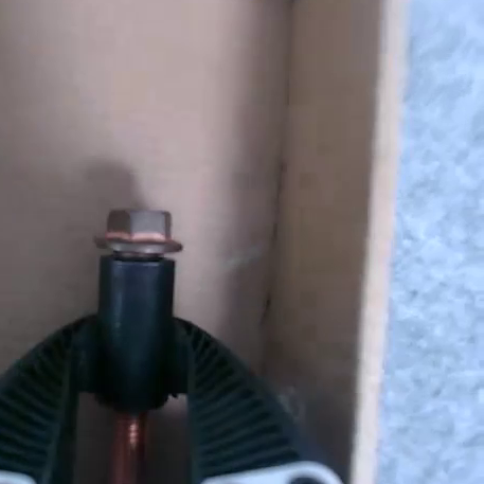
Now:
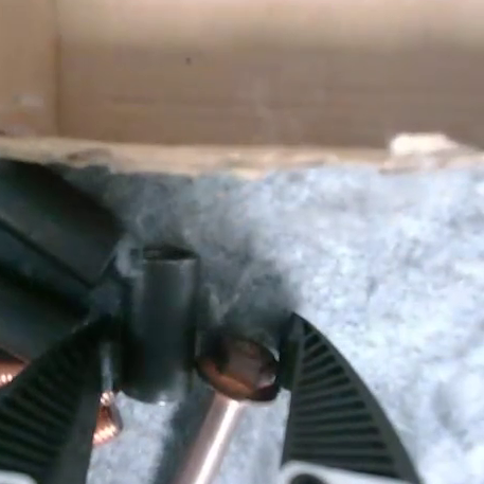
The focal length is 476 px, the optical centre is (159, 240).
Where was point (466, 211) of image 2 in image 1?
out of view
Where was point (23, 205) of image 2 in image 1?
out of view
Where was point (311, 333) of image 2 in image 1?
on the gripper
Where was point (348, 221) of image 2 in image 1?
out of view
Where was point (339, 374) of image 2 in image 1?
on the gripper
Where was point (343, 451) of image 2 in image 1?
on the gripper
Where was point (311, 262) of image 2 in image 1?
out of view
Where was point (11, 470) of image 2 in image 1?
on the gripper
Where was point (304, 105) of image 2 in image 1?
out of view
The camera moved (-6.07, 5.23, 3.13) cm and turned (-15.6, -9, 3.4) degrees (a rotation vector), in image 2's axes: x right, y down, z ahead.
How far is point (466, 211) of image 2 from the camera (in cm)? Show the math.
Match in image 1: out of view, so can't triangulate
Depth ≈ 11.5 cm
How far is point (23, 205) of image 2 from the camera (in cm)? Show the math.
Match in image 1: out of view, so can't triangulate
Depth ≈ 10.4 cm
